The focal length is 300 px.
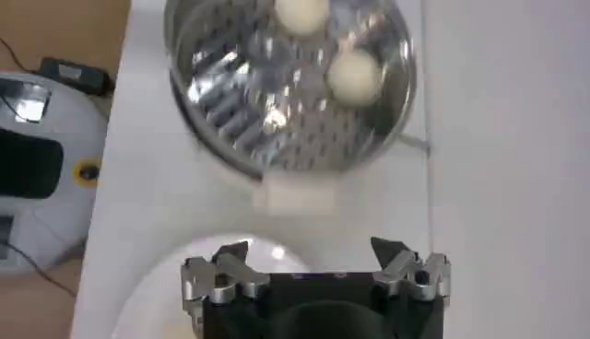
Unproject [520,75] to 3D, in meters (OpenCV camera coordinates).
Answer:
(0.357, -0.157, 0.475)

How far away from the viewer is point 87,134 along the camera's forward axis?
2.943 ft

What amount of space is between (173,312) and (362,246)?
0.330 m

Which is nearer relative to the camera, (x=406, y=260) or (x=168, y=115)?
(x=406, y=260)

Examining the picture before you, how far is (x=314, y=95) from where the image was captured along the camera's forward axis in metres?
0.412

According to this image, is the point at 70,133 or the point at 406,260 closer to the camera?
the point at 406,260

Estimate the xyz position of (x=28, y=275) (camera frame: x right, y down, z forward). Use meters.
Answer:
(-0.898, 0.340, 0.991)

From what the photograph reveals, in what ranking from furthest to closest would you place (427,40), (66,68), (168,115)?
(66,68)
(427,40)
(168,115)

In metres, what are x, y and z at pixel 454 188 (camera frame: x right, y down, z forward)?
(0.300, 0.028, 0.573)

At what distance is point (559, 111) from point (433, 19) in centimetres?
38.6

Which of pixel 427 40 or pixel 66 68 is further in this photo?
pixel 66 68

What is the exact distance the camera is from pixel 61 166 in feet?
2.800

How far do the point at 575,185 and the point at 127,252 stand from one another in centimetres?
62.3

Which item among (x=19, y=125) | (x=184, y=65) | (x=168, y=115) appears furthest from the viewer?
(x=19, y=125)

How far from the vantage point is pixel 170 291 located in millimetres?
435

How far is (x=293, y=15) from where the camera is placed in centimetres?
38.4

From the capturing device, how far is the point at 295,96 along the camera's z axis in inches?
15.84

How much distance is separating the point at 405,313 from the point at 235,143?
292 mm

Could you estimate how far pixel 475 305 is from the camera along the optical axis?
1.641 feet

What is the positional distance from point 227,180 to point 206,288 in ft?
1.276

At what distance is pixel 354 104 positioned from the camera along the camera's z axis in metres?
0.411

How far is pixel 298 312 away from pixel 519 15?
2.002ft

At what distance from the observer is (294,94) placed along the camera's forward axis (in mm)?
402
